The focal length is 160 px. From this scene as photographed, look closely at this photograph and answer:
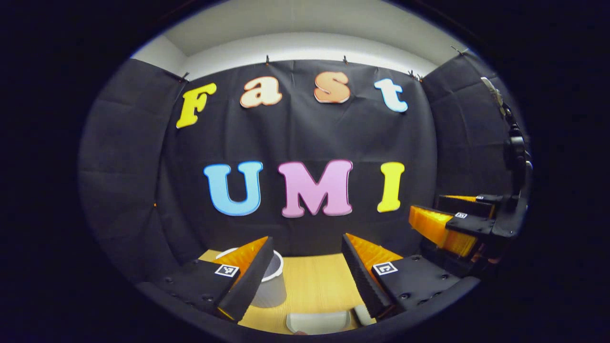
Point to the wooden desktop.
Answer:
(314, 286)

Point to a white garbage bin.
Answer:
(273, 280)

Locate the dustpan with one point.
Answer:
[317, 322]

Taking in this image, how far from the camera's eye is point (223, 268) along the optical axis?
0.208 feet
